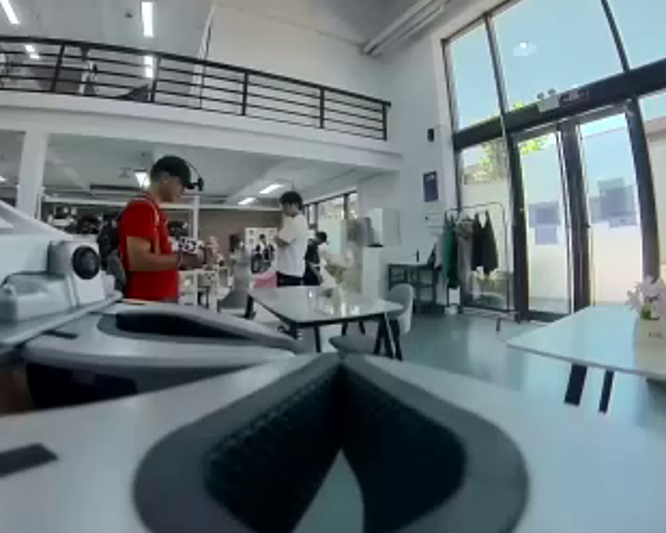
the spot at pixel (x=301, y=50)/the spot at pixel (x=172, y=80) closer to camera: spot at pixel (x=172, y=80)
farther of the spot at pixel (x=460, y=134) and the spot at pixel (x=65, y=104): spot at pixel (x=460, y=134)
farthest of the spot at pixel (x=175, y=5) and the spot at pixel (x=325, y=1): spot at pixel (x=325, y=1)
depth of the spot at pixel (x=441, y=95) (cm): 417
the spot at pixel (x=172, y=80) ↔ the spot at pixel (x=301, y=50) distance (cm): 203
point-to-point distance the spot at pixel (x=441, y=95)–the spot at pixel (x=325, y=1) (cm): 246
